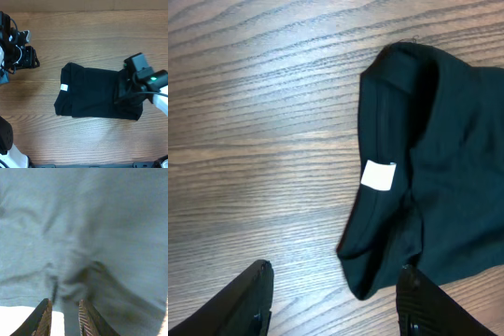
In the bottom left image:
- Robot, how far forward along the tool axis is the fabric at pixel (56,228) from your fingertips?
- 13.2 centimetres
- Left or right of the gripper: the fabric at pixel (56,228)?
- Left
